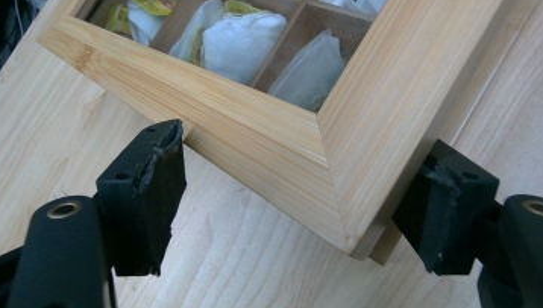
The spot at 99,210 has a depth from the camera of 2.9in.
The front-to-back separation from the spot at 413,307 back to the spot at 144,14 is 1.6in.
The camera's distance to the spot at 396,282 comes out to 6.6in.
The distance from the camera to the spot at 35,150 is 11.8in.
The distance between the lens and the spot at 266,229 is 7.8in.
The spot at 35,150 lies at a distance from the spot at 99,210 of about 11.5in.
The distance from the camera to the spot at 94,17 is 8.3in.
